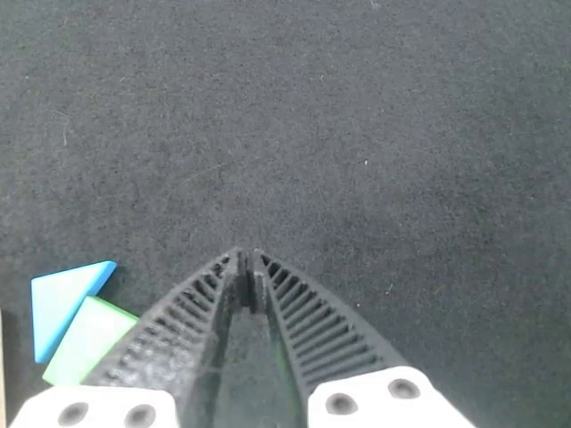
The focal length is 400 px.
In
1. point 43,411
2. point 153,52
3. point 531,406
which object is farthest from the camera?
point 153,52

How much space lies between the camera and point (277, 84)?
0.630 ft

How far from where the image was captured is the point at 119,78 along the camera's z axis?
0.657 feet

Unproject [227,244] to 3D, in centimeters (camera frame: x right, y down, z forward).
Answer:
(-2.3, 1.6, 17.5)

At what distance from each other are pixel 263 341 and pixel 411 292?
6.3 centimetres

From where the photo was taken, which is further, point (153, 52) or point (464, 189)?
point (153, 52)

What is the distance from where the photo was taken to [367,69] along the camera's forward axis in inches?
7.47

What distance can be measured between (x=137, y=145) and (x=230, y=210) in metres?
0.06

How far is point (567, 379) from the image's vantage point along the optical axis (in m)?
0.15

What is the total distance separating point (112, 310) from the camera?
166mm

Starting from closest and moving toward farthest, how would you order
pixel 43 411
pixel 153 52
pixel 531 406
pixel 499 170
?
pixel 43 411 → pixel 531 406 → pixel 499 170 → pixel 153 52

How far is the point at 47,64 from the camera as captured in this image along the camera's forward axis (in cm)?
20.6

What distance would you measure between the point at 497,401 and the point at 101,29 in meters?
0.24

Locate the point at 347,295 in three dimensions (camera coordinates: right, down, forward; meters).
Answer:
(0.027, 0.036, 0.165)

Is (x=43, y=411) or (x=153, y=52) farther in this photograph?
(x=153, y=52)

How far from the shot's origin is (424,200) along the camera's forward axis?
0.565 feet

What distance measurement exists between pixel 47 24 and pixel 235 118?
0.382ft

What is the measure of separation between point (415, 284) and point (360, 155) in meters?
0.06

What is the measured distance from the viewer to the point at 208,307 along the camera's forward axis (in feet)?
0.34

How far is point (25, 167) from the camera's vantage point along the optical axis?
19.3 centimetres

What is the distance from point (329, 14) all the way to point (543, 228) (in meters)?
0.14

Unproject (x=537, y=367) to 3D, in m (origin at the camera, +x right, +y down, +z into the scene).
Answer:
(0.097, 0.061, 0.153)

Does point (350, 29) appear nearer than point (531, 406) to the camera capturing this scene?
No
